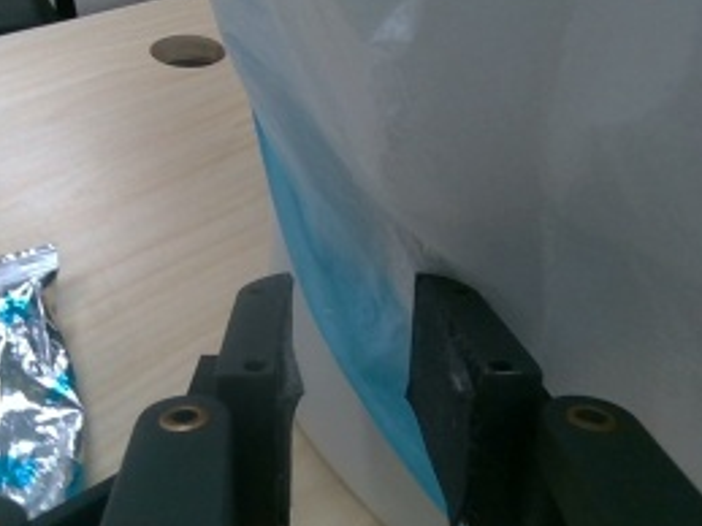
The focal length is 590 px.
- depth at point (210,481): 2.3in
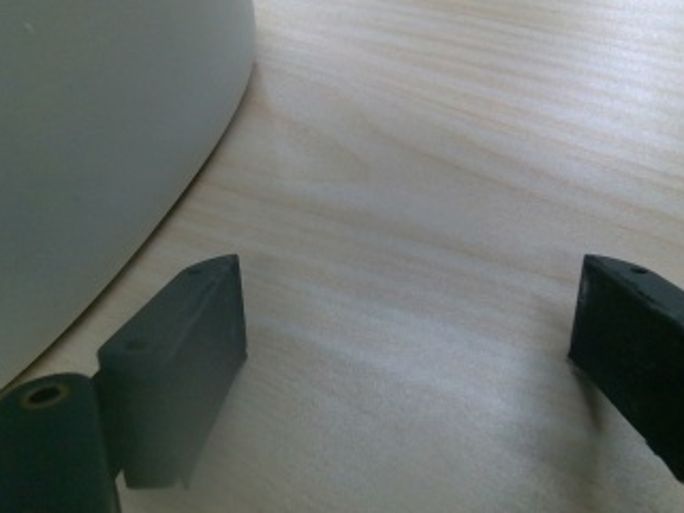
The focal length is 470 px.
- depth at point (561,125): 5.6in
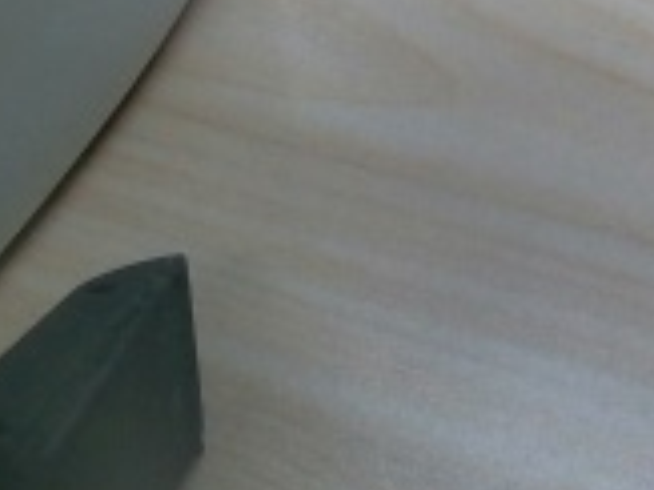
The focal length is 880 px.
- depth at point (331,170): 6.0in
